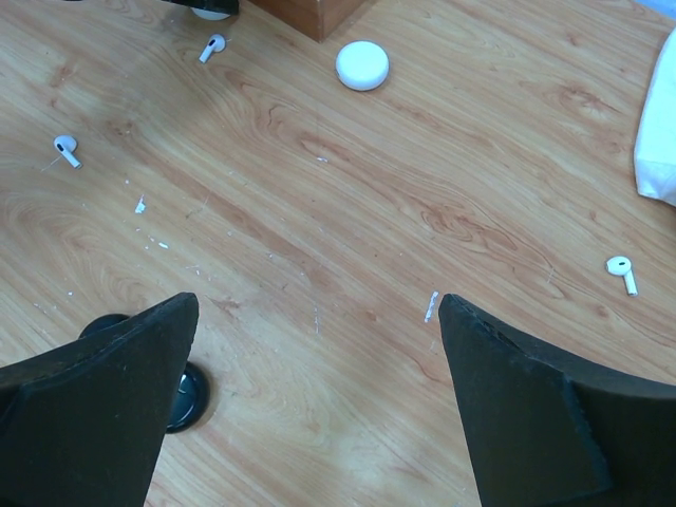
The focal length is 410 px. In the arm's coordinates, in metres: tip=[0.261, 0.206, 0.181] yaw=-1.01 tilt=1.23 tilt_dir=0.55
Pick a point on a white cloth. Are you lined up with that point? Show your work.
White cloth: pixel (656, 142)
Going straight down, the gripper lands at: (319, 358)
Gap right in the picture ~ 0.298 m
Gap up in the picture ~ 0.187 m
Picture right, in the arm's axes = (cos(yaw), sin(yaw)) = (cos(-1.01), sin(-1.01)) = (0.532, -0.847)
Picture up, in the arm's axes = (-sin(yaw), cos(yaw)) = (0.847, 0.532)
Move = gap right * picture right + gap up * picture up = 0.298 * (0.532, -0.847) + 0.187 * (0.847, 0.532) = (0.317, -0.153) m
New position = tip + move = (0.261, 0.206) + (0.317, -0.153) = (0.578, 0.053) m
Distance to move = sqrt(0.317**2 + (-0.153)**2) = 0.352 m
Lined up (within 0.02 m)? 0.352 >= 0.02, so no
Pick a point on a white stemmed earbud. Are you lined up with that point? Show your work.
White stemmed earbud: pixel (618, 266)
Going straight down, the gripper lands at: (319, 358)
Gap right in the picture ~ 0.239 m
Gap up in the picture ~ 0.071 m
Picture right, in the arm's axes = (cos(yaw), sin(yaw)) = (cos(-1.01), sin(-1.01)) = (0.532, -0.847)
Picture up, in the arm's axes = (-sin(yaw), cos(yaw)) = (0.847, 0.532)
Move = gap right * picture right + gap up * picture up = 0.239 * (0.532, -0.847) + 0.071 * (0.847, 0.532) = (0.187, -0.165) m
New position = tip + move = (0.261, 0.206) + (0.187, -0.165) = (0.448, 0.041) m
Distance to move = sqrt(0.187**2 + (-0.165)**2) = 0.249 m
Lined up (within 0.02 m)? 0.249 >= 0.02, so no
